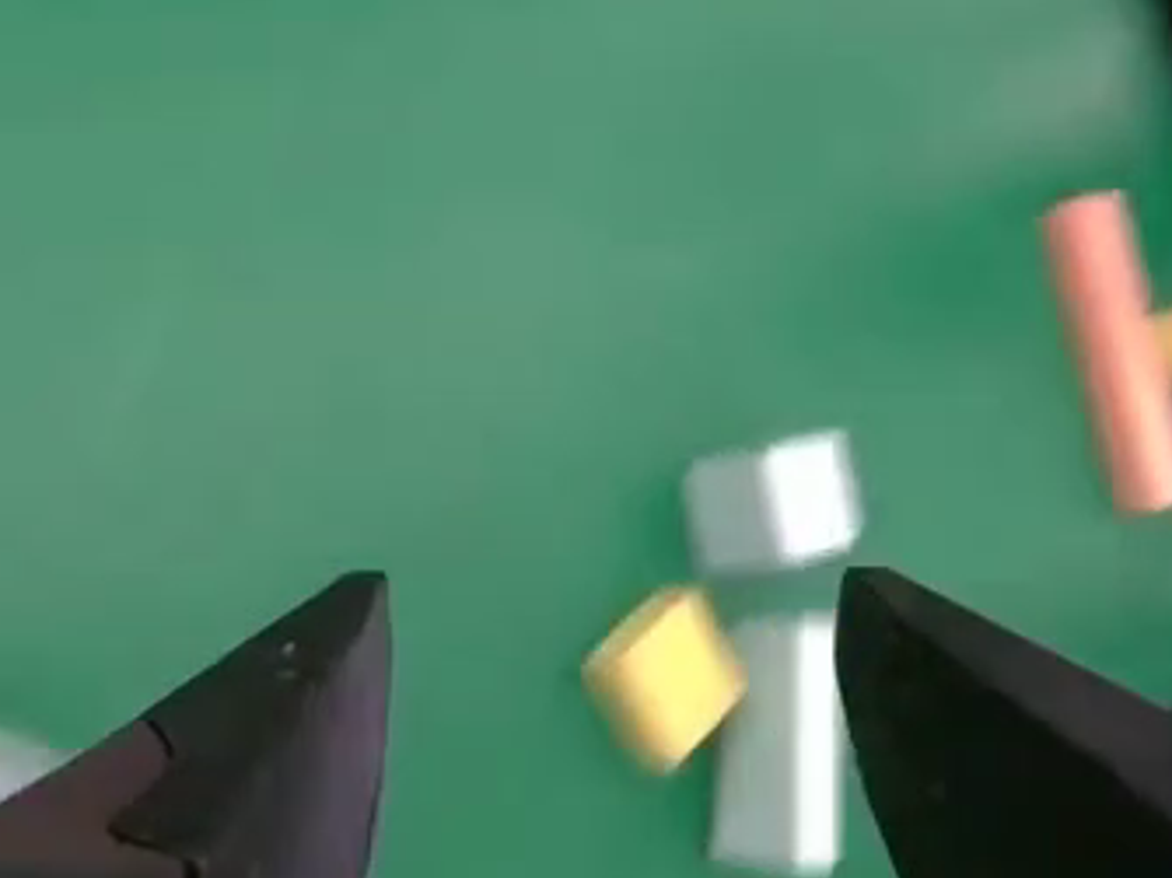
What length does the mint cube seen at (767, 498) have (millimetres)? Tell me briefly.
Lengthwise, the mint cube seen at (767, 498) comes in at around 46 mm.
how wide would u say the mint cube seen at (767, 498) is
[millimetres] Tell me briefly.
Width-wise, the mint cube seen at (767, 498) comes in at 32 mm.
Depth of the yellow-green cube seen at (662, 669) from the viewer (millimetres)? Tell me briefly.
The z-distance from the camera to the yellow-green cube seen at (662, 669) is 279 mm.
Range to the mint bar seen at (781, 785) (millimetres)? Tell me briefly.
The estimated depth of the mint bar seen at (781, 785) from the camera is 284 mm.
